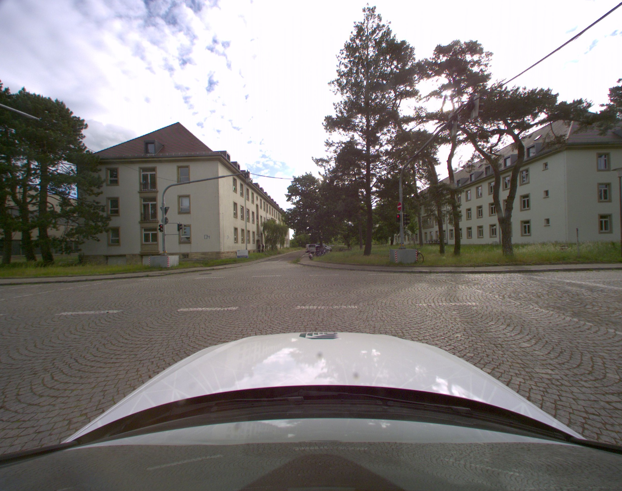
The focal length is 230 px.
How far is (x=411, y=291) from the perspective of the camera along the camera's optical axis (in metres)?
7.18

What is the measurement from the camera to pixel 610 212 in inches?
1043

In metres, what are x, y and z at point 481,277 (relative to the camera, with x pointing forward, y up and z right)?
(9.52, -1.37, 6.80)

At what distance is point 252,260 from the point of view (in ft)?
87.9

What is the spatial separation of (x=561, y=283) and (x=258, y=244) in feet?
138

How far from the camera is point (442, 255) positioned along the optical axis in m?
20.2

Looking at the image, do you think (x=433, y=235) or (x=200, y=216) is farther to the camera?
(x=433, y=235)

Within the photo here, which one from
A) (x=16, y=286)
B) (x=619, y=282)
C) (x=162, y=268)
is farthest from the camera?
(x=162, y=268)

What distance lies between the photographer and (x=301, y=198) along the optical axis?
122 feet

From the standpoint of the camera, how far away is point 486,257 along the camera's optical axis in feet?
50.3

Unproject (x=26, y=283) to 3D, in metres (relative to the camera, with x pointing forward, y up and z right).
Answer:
(12.42, -2.10, -15.43)

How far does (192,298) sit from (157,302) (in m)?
0.89

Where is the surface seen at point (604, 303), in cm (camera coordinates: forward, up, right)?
(549, -139, 683)

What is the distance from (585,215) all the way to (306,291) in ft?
121

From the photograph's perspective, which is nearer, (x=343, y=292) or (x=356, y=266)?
(x=343, y=292)

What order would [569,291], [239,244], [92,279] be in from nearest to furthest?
1. [569,291]
2. [92,279]
3. [239,244]

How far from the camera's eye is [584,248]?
1472cm

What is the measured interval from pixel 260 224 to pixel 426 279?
40315 millimetres

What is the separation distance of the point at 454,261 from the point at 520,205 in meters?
27.9

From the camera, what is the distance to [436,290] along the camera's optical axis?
23.9ft

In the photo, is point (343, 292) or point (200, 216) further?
point (200, 216)

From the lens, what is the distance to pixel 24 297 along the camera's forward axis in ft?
26.4

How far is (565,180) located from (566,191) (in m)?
1.34
